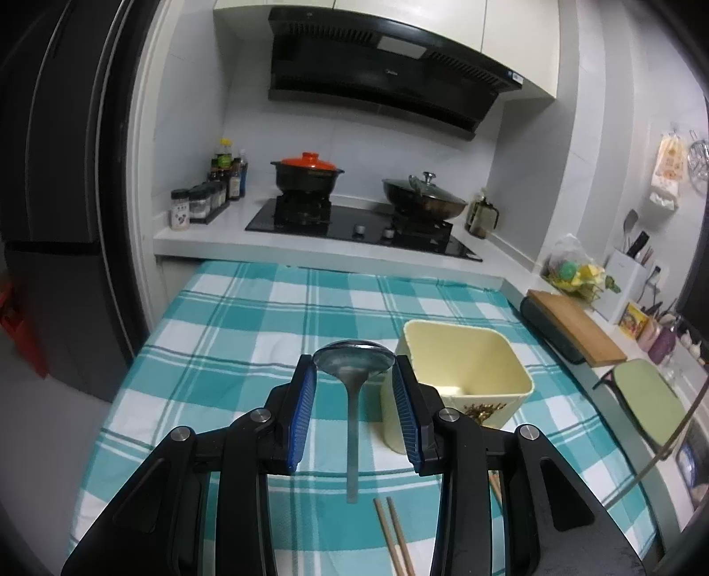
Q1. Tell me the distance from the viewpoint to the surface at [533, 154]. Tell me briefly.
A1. Estimated at 85.1 cm.

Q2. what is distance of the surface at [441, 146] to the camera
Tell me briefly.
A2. Maybe 107.8 cm.

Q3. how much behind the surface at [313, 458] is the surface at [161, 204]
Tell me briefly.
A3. 31.0 cm, approximately.

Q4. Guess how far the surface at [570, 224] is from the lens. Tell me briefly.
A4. Somewhere near 80.2 cm.

